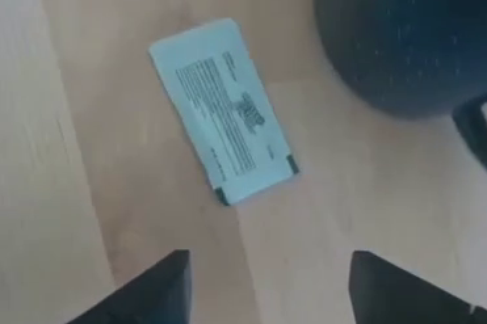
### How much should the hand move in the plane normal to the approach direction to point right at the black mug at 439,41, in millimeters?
51 millimeters right, 59 millimeters up

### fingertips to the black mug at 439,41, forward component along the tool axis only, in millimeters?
39 millimeters

